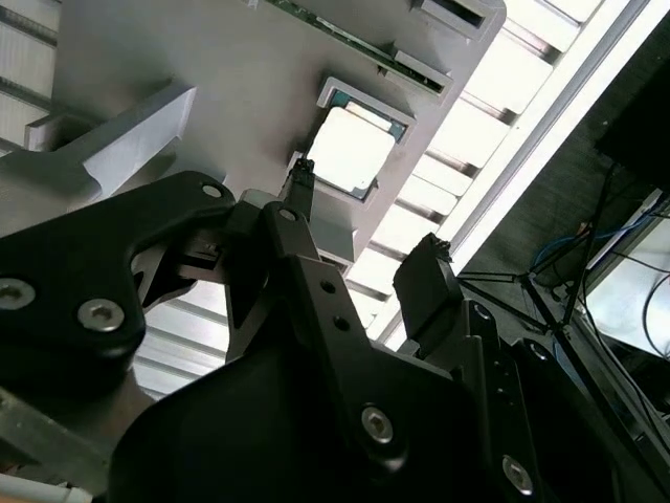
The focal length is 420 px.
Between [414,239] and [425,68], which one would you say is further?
[414,239]

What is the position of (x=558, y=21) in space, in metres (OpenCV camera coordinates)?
(0.126, -0.127, 0.229)

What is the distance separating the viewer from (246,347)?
0.098m

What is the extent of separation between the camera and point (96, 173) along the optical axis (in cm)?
15.4

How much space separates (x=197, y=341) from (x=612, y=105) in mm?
1183

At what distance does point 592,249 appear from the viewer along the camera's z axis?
1083mm

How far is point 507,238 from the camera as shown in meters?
1.289

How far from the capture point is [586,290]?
1.215 metres

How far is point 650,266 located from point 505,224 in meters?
0.407

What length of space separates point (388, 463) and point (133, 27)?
25.5 centimetres

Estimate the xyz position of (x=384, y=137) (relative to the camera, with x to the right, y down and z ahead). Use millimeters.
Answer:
(30, -65, 242)

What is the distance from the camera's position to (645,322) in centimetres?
128.1

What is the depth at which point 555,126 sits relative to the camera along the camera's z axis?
0.854 ft

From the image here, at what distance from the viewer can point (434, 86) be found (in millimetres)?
224

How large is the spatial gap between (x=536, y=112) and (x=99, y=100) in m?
0.266

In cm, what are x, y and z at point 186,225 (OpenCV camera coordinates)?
(-3.4, -0.5, 9.5)

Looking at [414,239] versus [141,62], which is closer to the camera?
[141,62]

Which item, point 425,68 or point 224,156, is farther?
point 224,156

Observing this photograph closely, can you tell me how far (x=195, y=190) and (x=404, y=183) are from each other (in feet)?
0.626

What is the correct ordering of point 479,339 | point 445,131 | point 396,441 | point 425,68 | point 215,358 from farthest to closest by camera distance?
point 215,358
point 445,131
point 425,68
point 479,339
point 396,441

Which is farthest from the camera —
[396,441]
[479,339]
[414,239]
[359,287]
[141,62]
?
[359,287]

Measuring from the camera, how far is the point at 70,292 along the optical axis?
6.5 cm

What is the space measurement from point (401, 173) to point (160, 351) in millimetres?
261
